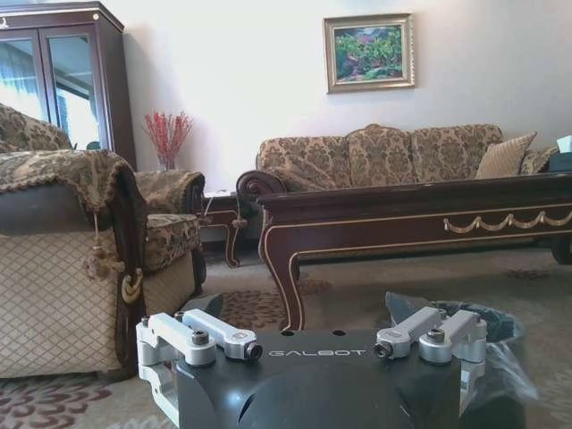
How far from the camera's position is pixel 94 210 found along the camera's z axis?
854mm

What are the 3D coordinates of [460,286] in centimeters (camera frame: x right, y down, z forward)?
(82.8, 31.9, 167.7)

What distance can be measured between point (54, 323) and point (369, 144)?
2528 mm

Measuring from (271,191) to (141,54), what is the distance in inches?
76.38

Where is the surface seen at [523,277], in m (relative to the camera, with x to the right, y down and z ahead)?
(1.164, 0.285, 1.724)

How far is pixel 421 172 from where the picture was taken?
287.7 cm

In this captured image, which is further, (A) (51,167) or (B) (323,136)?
(B) (323,136)

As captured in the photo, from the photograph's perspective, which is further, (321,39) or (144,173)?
(321,39)

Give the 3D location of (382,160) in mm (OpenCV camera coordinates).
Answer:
(776, -488, 2894)

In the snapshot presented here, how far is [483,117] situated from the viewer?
10.356ft

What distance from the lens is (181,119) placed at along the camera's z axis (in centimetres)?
311.1

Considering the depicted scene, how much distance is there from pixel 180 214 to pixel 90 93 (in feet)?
6.310

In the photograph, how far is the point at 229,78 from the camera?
313.2 cm

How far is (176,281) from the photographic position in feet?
4.917

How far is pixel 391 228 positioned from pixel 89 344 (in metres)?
0.971

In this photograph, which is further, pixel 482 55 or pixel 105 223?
pixel 482 55

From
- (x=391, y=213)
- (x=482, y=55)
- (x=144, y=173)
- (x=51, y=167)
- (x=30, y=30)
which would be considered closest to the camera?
(x=51, y=167)

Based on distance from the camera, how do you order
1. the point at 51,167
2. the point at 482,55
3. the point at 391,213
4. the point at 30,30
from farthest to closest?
the point at 482,55
the point at 30,30
the point at 391,213
the point at 51,167

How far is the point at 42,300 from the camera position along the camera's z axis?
3.140 ft

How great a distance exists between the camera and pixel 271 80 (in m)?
3.136

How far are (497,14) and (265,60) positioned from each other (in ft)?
6.854

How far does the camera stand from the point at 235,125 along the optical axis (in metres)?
3.168

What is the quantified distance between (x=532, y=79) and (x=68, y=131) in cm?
400.6
